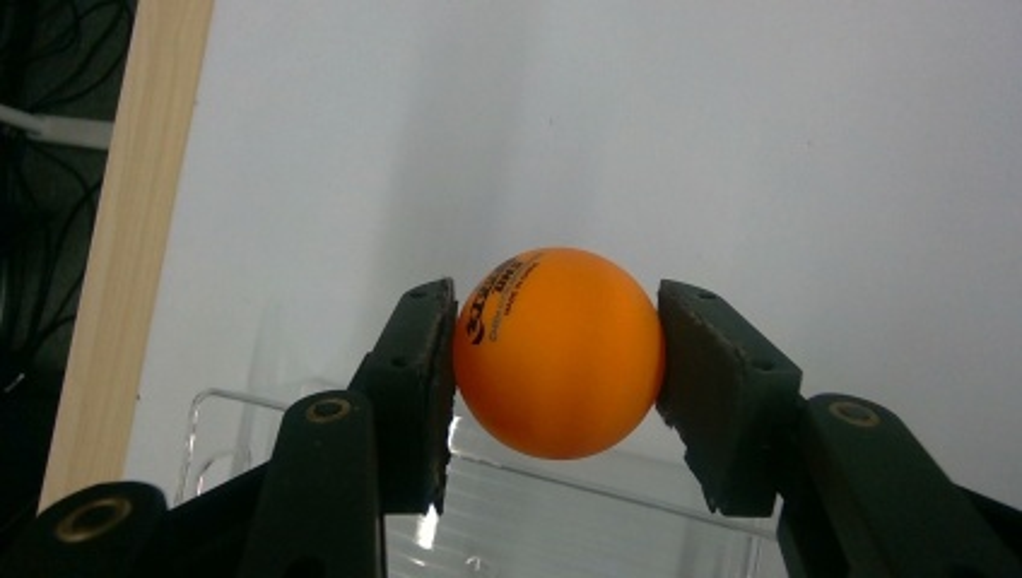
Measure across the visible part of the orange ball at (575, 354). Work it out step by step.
Physical size ≈ 3.4 cm
Opposite edges: (454, 354), (664, 354)
Apparent size = 664 - 454 = 210 px
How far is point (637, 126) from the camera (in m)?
0.270
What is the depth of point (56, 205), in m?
1.316
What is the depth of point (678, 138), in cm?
26.5
